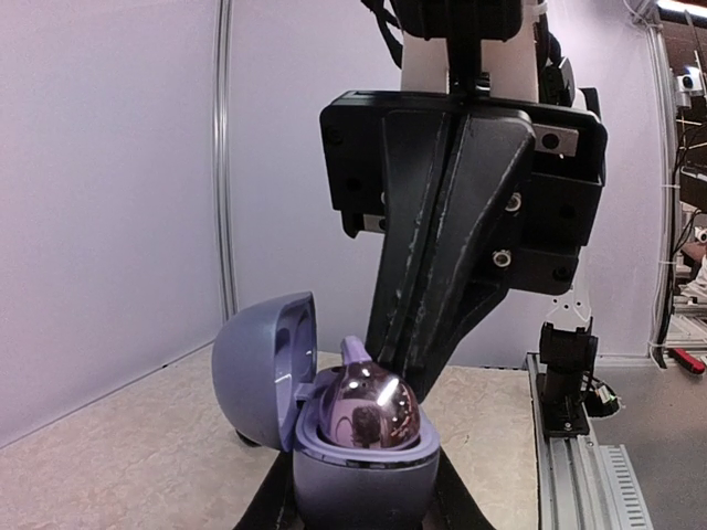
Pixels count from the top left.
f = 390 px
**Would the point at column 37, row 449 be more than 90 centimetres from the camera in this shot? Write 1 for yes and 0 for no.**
0

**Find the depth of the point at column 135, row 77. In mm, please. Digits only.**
651

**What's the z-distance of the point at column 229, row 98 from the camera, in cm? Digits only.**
90.7

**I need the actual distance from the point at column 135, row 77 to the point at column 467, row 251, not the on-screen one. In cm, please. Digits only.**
83.4

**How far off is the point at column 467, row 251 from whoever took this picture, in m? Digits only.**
0.084

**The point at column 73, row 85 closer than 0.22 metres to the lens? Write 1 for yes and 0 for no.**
0

